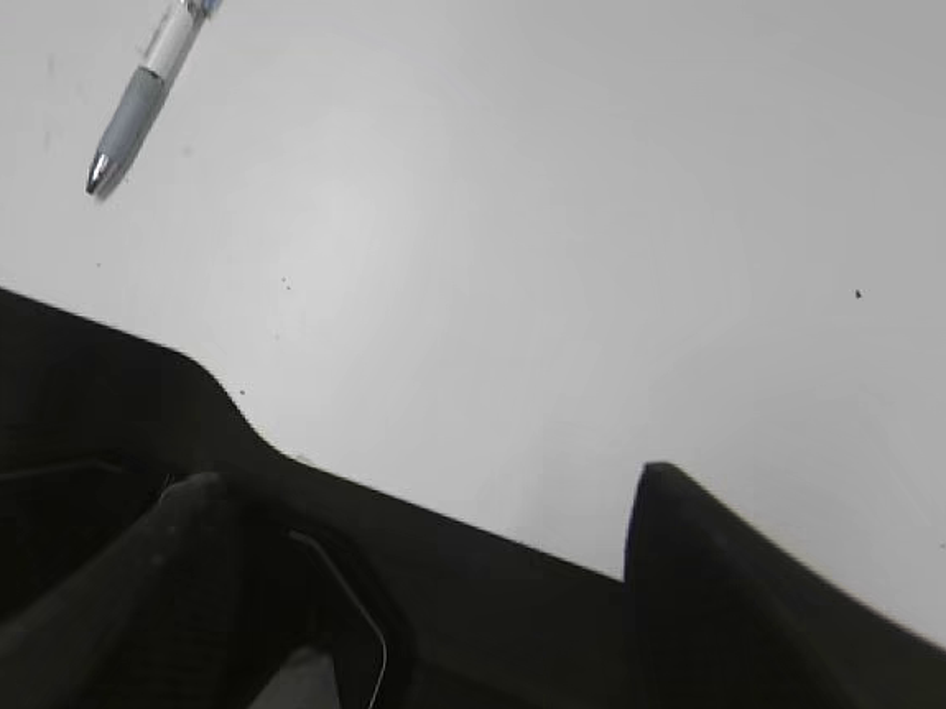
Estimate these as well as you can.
[request] What direction, left or right, puts the gripper in line with the pen?
[reply] left
[request] What distance along the pointing axis separates the jaws from the pen? A rough figure will do.
[reply] 10 inches
